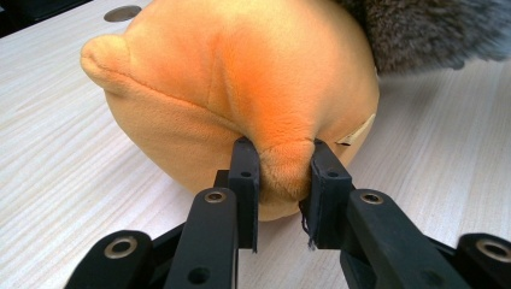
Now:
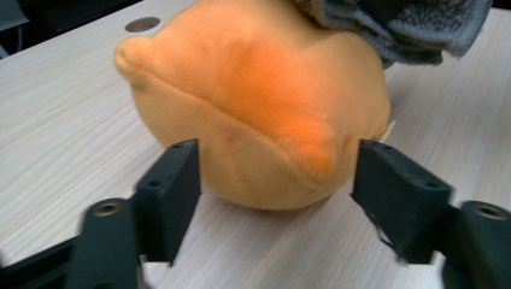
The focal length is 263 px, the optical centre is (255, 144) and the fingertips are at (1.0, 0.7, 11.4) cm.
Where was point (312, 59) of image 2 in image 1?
[299, 50]
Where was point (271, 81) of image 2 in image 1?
[257, 81]
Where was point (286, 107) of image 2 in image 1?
[273, 112]
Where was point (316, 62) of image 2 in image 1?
[303, 53]
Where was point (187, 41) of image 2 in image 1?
[164, 38]
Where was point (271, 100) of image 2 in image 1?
[258, 104]
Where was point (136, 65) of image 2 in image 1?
[110, 70]
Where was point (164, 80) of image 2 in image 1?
[146, 85]
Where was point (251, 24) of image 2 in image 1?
[230, 12]
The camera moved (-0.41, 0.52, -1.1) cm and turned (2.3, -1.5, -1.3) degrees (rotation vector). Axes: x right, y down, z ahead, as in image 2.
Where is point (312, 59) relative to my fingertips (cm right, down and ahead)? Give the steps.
In image 1: (299, 50)
Lens distortion: small
With the camera's turn undone = (299, 50) rotated by (-2.3, 1.5, 1.3) degrees = (307, 62)
Shift in x = 307 - 312 = -5 px, too small to triangulate
Depth ≈ 10.4 cm
Right of the camera = (x - centre x) * depth / focal length = (312 - 255) * 10.4 / 263 = 2.3 cm
Down from the camera = (y - centre y) * depth / focal length = (59 - 144) * 10.4 / 263 = -3.4 cm
Offset = (right, down, depth) - fingertips = (2.3, -3.4, 10.4) - (1.0, 0.7, 11.4) = (1.3, -4.1, -1.0) cm
Between the fingers? no
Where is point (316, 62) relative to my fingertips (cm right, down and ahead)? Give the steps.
In image 1: (303, 53)
Lens distortion: small
With the camera's turn undone = (303, 53) rotated by (-2.3, 1.5, 1.3) degrees = (311, 65)
Shift in x = 311 - 316 = -5 px, too small to triangulate
Depth ≈ 10.5 cm
Right of the camera = (x - centre x) * depth / focal length = (316 - 255) * 10.5 / 263 = 2.4 cm
Down from the camera = (y - centre y) * depth / focal length = (62 - 144) * 10.5 / 263 = -3.3 cm
Offset = (right, down, depth) - fingertips = (2.4, -3.3, 10.5) - (1.0, 0.7, 11.4) = (1.4, -4.0, -0.9) cm
Between the fingers? no
